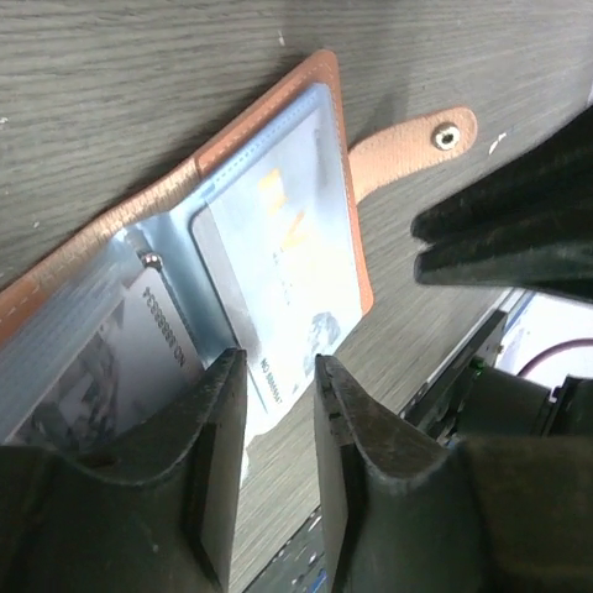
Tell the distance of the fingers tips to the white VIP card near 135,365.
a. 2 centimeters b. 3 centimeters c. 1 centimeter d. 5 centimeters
d.
